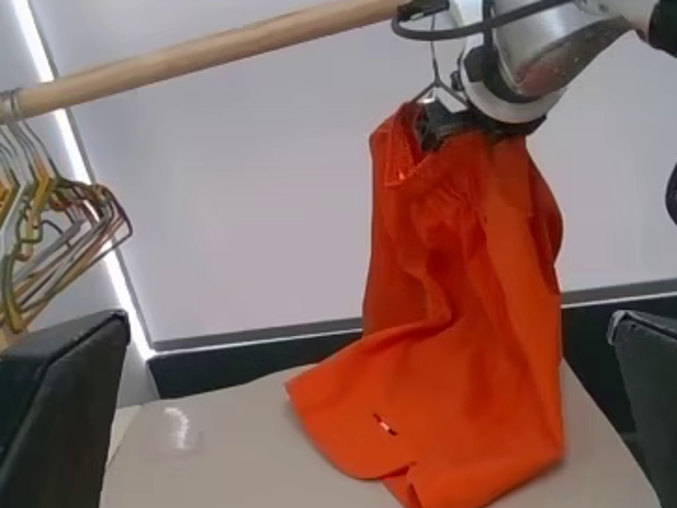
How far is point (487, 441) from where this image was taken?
502 millimetres

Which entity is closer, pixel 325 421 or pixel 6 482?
pixel 6 482

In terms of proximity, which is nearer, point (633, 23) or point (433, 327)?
point (633, 23)

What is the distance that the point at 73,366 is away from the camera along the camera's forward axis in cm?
8.0

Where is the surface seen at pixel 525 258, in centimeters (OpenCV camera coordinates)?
(13.3, 0.4, 53.5)

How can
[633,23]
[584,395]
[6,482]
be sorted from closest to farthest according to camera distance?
[6,482] → [633,23] → [584,395]

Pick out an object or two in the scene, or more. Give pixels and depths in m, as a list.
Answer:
- shorts (452, 335): 0.623 m
- rail (265, 32): 0.654 m

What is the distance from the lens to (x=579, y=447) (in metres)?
0.48

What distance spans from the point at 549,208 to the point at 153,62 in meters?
0.39

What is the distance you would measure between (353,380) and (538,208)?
0.689ft

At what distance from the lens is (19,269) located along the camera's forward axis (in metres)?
0.66

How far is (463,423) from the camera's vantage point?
531 millimetres

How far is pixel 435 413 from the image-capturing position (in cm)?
55.1

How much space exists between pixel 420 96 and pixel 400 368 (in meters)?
0.22

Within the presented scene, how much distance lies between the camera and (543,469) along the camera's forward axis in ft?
1.52

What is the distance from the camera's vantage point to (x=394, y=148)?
596 millimetres

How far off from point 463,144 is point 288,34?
0.20 metres

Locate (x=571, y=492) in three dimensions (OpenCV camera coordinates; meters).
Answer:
(0.140, 0.144, 0.438)
